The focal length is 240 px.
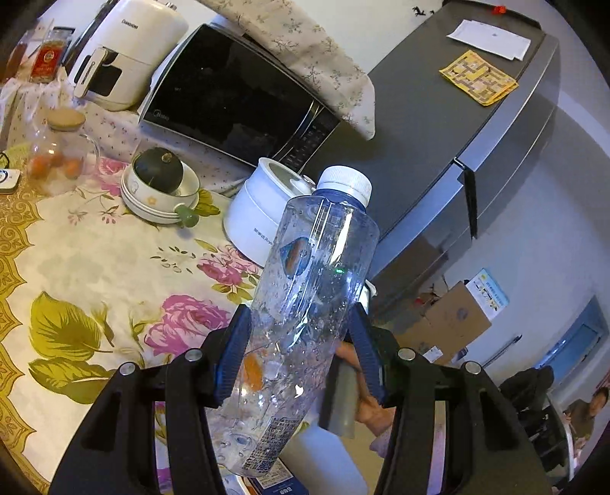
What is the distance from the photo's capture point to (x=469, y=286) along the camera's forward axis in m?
1.052

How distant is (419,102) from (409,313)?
6.211 ft

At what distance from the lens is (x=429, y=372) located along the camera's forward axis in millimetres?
64

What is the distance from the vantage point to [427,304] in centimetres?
223.1

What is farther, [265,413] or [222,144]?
[222,144]

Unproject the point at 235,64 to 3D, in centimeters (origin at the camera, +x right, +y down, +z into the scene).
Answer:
(-13.4, -38.8, 35.5)

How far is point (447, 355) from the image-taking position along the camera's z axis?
1.043 metres

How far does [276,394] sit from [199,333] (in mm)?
239

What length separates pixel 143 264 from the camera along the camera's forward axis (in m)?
0.307

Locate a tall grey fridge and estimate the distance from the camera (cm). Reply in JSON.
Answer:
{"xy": [458, 133], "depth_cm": 49.8}

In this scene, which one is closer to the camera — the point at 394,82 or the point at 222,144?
the point at 222,144

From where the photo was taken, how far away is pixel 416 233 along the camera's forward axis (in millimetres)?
566

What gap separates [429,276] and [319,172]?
2.387ft

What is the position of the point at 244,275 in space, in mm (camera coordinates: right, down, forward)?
(-111, 48, 461)

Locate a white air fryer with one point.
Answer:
[126,57]

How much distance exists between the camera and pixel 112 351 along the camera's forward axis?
0.187 m

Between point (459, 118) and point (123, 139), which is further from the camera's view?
point (459, 118)

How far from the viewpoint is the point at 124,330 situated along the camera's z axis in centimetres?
21.8

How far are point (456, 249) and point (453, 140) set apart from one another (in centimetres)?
63.5

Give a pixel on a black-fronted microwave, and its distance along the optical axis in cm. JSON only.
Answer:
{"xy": [233, 103], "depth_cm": 42.7}
